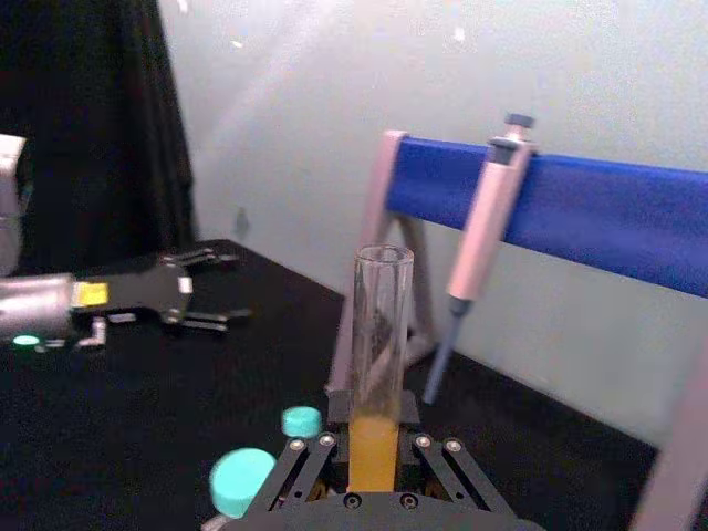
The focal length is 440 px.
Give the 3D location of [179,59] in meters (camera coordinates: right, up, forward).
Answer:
(-0.346, 0.418, 0.873)

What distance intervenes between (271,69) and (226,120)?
6.95 inches

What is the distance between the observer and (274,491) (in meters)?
0.11

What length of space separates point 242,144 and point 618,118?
2.010ft

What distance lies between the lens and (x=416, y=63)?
1.596ft

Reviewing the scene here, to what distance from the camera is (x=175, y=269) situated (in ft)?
1.38

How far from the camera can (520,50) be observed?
401 mm

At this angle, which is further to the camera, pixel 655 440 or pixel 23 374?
pixel 23 374

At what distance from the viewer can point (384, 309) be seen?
0.399 feet

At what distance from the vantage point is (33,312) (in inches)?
14.01

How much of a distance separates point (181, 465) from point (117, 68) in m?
0.84

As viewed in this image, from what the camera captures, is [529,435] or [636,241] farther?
[529,435]

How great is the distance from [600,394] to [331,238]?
1.359 ft

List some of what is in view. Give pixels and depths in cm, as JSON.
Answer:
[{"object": "tube", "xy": [379, 331], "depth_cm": 12.4}]

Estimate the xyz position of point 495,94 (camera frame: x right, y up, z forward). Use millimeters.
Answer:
(143, 170, 431)

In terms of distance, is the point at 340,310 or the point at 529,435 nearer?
the point at 529,435

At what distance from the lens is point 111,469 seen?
37.4cm

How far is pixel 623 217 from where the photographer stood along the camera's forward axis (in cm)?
26.9
